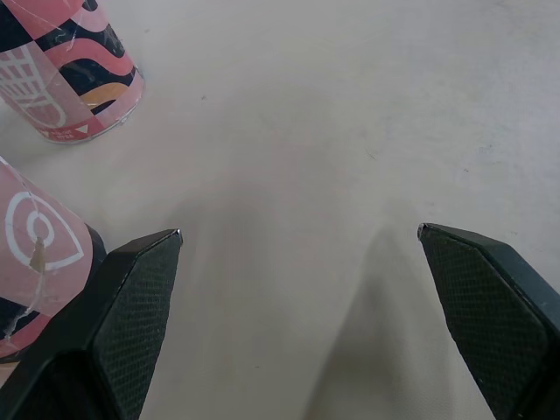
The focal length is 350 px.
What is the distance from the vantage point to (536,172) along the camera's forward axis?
0.126 meters

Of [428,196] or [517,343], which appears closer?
[517,343]

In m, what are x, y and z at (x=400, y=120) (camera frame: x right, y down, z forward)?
(0.053, -0.040, 0.153)

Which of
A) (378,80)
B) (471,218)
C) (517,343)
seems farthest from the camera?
(378,80)

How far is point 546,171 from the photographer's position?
0.126 meters

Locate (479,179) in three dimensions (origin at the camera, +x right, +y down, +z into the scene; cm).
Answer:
(7.5, -1.1, 12.9)

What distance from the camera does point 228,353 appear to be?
0.109 meters

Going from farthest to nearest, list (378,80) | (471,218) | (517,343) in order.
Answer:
(378,80)
(471,218)
(517,343)

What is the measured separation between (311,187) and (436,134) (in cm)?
5.8

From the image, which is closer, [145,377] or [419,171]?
[145,377]

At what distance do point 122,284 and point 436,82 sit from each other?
0.528 feet

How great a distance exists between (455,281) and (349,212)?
53 mm

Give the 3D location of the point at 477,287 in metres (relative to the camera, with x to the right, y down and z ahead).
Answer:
(0.042, 0.017, 0.073)

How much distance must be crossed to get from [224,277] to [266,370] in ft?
0.115

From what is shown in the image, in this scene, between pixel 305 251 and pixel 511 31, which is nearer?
pixel 305 251

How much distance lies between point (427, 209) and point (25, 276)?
12.9cm

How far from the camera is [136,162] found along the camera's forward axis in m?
0.170

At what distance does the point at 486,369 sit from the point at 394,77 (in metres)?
0.141

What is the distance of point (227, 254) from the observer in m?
0.129

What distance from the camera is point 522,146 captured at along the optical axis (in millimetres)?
134

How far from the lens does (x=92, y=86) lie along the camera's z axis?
162mm

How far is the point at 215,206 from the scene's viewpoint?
0.143 metres

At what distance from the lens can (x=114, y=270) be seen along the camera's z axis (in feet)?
0.226
